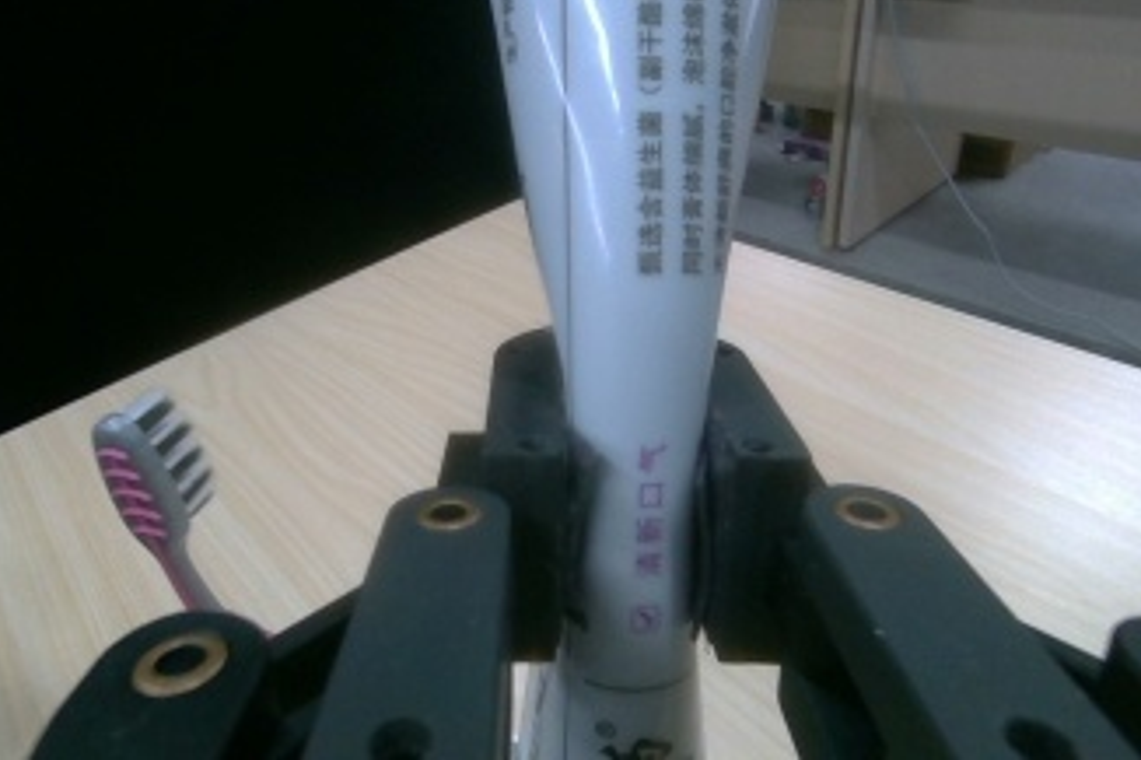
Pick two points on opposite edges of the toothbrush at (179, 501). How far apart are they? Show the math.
Physical span ~ 1.7 cm
Edges: (128, 525), (210, 487)
Apparent span = sqrt((210 - 128)**2 + (525 - 487)**2) = 90 px
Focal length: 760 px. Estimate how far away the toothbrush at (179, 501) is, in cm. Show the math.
Depth = focal length * physical span / apparent span = 760 * 1.7 / 90 = 14.4 cm
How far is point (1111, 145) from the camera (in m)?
1.362
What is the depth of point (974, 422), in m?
0.380
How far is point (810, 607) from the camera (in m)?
0.069
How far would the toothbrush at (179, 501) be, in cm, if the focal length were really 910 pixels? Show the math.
Depth = focal length * physical span / apparent span = 910 * 1.7 / 90 = 17.2 cm
